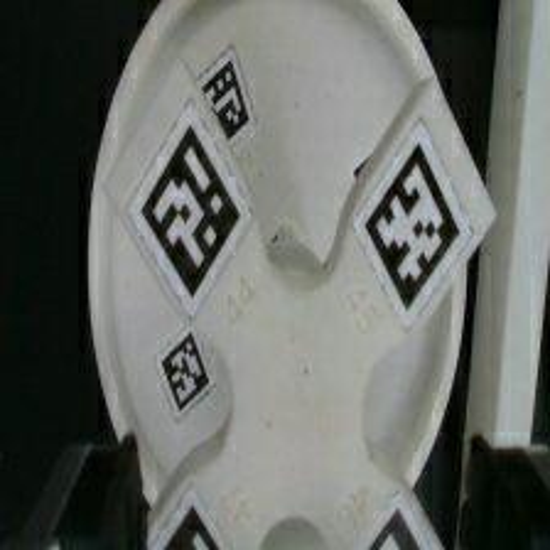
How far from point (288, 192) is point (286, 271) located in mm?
109

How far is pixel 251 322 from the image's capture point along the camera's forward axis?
0.371 ft

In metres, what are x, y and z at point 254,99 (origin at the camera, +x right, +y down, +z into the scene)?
(-0.014, -0.053, 0.213)

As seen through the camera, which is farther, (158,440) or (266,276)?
(158,440)

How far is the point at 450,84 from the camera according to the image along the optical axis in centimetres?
21.8

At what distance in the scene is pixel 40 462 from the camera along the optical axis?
9.11 inches

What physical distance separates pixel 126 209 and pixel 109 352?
0.401ft

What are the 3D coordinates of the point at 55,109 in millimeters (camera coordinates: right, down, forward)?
(-121, -49, 211)

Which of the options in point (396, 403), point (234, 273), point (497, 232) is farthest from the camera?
point (396, 403)

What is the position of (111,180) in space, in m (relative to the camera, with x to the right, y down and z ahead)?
(-0.046, -0.014, 0.107)

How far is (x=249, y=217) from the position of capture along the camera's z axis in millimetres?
110

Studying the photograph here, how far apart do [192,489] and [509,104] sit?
0.627ft

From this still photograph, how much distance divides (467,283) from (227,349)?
0.17m

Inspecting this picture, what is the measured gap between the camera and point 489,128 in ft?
0.72

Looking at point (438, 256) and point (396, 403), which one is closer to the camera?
point (438, 256)

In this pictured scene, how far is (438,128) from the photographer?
109 millimetres

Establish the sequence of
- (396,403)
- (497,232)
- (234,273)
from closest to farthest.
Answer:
1. (234,273)
2. (497,232)
3. (396,403)

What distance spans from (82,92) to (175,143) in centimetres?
13.4

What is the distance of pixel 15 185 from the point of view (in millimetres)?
214

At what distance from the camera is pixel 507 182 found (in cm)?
20.5

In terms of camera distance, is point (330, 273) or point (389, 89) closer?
point (330, 273)

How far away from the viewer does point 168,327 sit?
0.732 ft

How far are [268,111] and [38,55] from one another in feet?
0.41
